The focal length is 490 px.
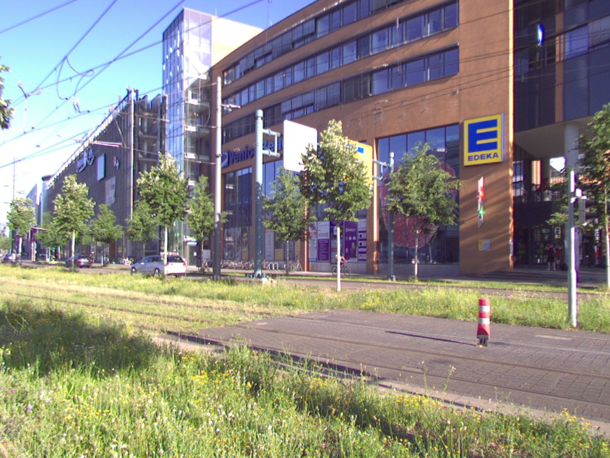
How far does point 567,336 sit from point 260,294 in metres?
10.0

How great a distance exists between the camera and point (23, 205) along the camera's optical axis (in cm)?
4039

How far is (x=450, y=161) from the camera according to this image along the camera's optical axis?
3961cm

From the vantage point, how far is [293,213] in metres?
34.6

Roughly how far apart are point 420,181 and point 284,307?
1546 cm

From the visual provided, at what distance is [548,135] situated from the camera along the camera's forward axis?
36.1 m

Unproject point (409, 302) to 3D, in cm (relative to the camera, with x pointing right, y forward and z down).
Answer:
(307, 1476, 214)

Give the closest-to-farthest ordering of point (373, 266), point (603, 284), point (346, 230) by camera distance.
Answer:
1. point (603, 284)
2. point (373, 266)
3. point (346, 230)

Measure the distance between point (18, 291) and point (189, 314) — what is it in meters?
12.8

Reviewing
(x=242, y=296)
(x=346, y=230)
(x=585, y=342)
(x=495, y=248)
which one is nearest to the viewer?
(x=585, y=342)

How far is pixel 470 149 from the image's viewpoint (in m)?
33.6

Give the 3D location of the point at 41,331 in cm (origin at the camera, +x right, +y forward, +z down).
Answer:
(-484, 884, 182)

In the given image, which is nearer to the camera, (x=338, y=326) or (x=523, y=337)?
(x=523, y=337)

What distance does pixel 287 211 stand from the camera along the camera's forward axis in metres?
35.1

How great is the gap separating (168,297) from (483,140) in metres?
23.5

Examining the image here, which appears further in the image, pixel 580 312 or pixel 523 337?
pixel 580 312

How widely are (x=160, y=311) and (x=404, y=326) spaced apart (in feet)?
23.7

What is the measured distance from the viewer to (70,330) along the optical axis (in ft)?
31.0

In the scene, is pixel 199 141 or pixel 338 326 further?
pixel 199 141

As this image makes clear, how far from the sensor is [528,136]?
3661cm

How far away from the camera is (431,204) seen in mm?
28304

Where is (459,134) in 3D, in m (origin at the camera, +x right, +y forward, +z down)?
(10.52, 34.42, -6.28)

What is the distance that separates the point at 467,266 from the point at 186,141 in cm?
3642
